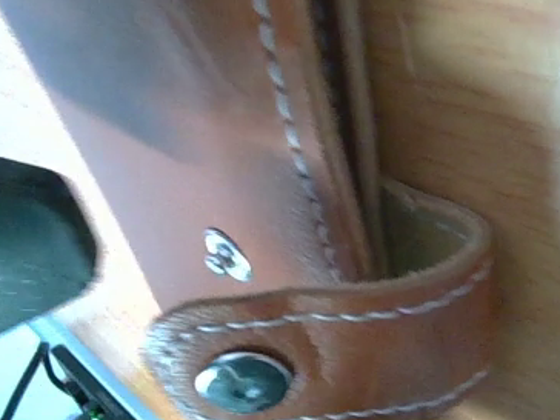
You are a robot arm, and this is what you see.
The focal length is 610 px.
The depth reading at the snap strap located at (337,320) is 61 mm.
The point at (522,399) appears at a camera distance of 76 mm.
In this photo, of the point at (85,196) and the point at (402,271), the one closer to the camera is the point at (402,271).
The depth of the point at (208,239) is 98 mm.
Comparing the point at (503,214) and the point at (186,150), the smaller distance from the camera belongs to the point at (503,214).
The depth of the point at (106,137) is 106 mm.
